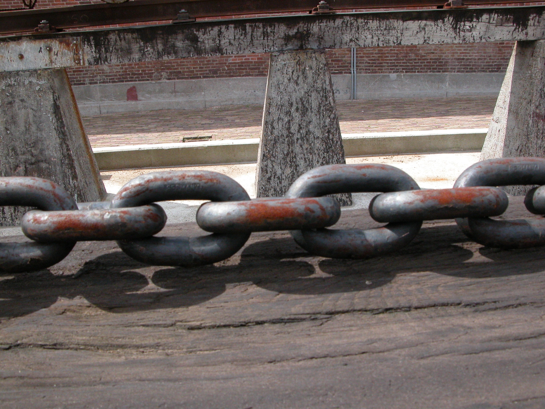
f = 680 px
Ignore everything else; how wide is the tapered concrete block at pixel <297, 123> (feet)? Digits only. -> 0.9
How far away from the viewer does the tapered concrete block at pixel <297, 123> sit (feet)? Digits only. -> 8.0
